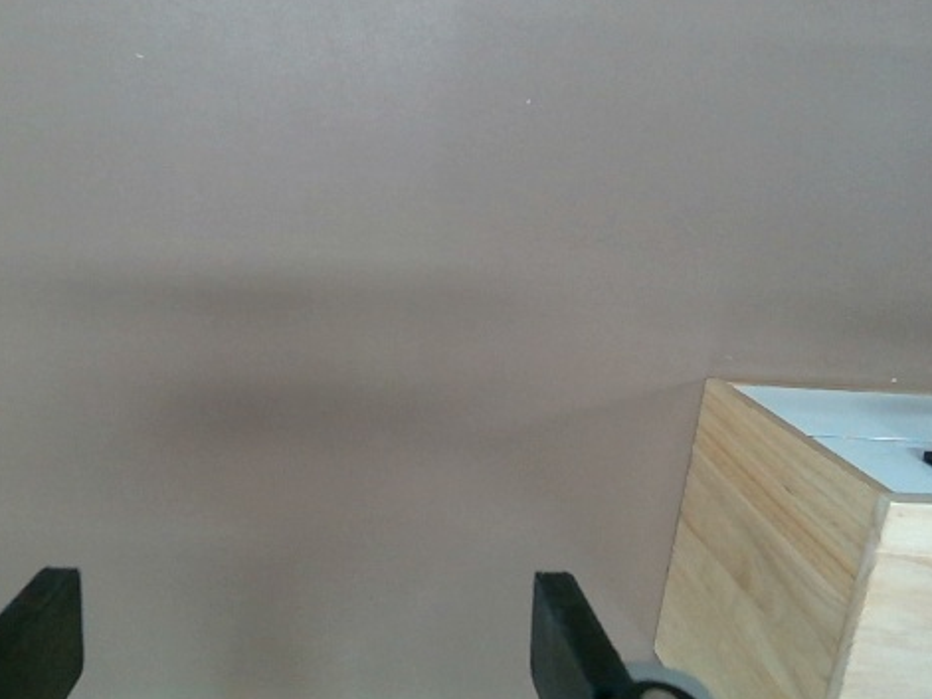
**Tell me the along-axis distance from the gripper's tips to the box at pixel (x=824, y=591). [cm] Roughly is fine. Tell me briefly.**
The box is 29 cm ahead.

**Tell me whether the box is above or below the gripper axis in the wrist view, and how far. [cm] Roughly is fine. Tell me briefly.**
I'd say 14 cm down.

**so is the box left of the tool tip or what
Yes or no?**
No

